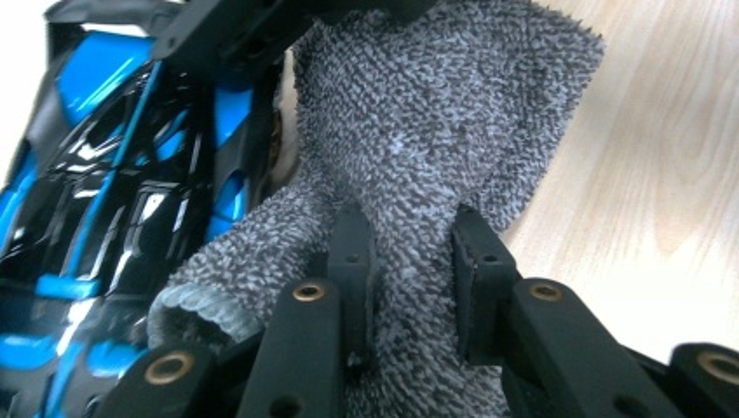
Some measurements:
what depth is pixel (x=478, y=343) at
0.075 m.
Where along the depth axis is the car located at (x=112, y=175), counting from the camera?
0.093 m.
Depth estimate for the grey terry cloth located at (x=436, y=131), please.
0.091 m.
